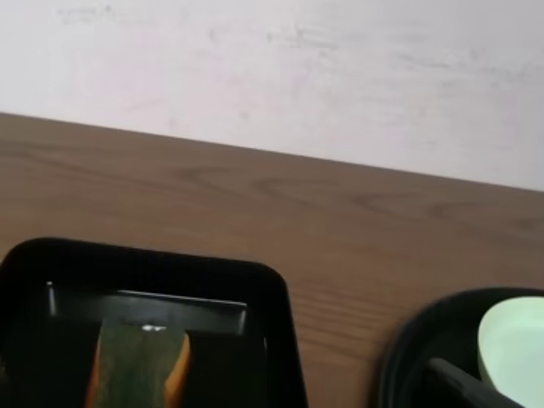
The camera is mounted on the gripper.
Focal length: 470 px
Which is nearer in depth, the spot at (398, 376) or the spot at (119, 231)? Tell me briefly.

The spot at (398, 376), by the look of it.

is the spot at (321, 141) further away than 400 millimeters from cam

Yes.

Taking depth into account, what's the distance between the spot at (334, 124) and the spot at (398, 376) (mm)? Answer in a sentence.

It's about 354 millimeters.

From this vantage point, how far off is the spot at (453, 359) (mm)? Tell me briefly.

Looks like 345 millimeters.

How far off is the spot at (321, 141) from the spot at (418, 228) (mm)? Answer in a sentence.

That's roughly 165 millimeters.

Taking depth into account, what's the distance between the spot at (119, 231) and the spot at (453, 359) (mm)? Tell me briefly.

approx 280 millimeters

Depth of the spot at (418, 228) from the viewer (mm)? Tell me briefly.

Estimated at 519 millimeters.

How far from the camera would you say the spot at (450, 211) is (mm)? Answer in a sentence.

That's 570 millimeters.

